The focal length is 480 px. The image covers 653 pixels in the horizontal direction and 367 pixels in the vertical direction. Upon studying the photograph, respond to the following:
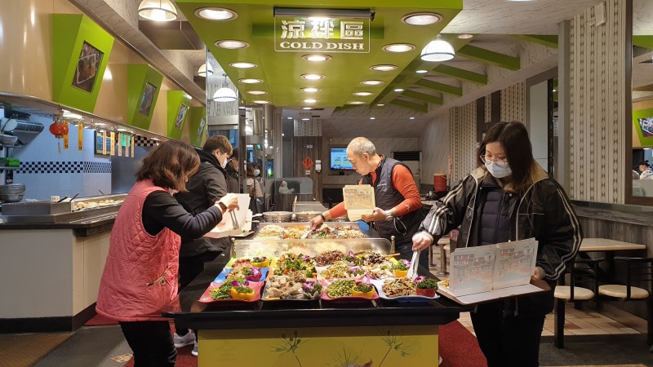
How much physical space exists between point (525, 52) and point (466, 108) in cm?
474

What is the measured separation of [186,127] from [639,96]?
9.83 m

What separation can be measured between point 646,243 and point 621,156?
3.19ft

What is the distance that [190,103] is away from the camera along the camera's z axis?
11.8 metres

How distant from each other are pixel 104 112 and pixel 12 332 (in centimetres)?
309

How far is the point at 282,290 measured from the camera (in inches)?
88.4

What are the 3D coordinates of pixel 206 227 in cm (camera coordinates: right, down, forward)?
(-67, 25, 269)

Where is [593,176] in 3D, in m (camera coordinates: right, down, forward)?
(3.22, -0.08, 5.84)

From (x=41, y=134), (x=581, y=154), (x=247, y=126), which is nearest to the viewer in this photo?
(x=581, y=154)

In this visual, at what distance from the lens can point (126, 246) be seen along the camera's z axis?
2.54m

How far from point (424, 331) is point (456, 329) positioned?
10.5ft

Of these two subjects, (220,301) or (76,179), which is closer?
(220,301)

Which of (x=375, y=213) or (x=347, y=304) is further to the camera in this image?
(x=375, y=213)

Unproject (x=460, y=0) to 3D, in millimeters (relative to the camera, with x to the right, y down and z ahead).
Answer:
(864, -1179, 3119)

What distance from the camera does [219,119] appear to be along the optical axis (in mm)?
6926

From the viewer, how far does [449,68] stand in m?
10.6

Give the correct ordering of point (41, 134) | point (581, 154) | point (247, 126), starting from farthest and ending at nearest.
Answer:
1. point (41, 134)
2. point (247, 126)
3. point (581, 154)

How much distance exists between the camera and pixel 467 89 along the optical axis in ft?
38.7

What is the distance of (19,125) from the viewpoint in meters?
7.95

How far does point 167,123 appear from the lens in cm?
1005

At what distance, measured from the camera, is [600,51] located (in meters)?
5.66

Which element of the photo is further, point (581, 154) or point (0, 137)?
point (0, 137)

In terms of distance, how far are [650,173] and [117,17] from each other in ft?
21.2
